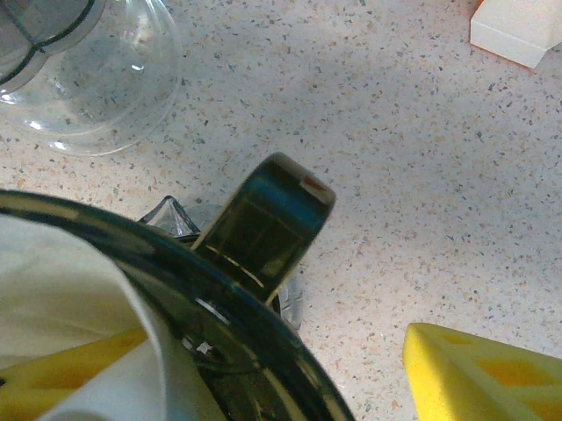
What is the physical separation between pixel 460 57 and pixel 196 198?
19.0 centimetres

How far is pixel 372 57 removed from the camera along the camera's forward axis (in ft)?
0.707

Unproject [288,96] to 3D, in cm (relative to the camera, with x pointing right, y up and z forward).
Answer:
(0.4, 7.3, 21.3)

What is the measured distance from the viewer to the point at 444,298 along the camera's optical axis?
0.708ft

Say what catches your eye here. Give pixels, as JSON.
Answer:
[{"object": "filter", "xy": [53, 273]}]

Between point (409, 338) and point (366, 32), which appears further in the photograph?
point (366, 32)

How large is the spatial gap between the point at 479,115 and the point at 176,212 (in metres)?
0.199

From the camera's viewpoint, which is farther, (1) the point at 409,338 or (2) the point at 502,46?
(2) the point at 502,46

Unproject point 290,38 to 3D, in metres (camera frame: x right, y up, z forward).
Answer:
(0.005, 0.110, 0.214)

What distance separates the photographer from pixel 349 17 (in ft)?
0.706

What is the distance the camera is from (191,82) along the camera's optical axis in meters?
0.212

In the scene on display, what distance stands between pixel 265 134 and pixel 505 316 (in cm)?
19.1

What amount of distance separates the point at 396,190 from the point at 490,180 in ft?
0.202

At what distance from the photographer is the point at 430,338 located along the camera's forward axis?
7.9 centimetres

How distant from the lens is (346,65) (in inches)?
8.46

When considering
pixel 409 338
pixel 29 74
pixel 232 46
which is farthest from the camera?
pixel 232 46

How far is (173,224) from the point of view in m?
0.121

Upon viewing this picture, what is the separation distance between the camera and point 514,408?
0.054 meters
